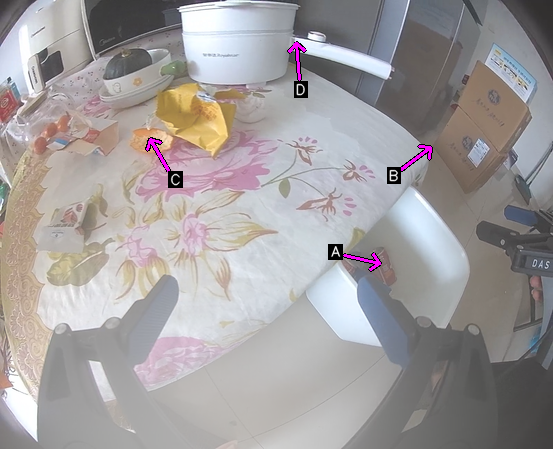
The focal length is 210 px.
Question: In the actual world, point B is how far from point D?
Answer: 97.7 cm

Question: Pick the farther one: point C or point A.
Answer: Point A

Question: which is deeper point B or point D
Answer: Point B

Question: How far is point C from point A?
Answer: 47.7 cm

